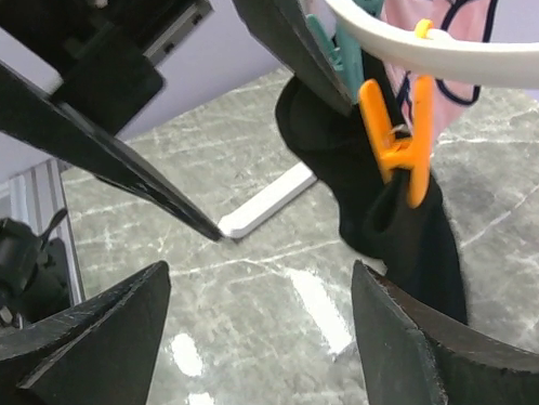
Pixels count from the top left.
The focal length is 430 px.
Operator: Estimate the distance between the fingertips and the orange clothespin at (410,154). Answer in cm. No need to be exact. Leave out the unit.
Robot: 8
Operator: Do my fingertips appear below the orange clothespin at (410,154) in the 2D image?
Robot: yes
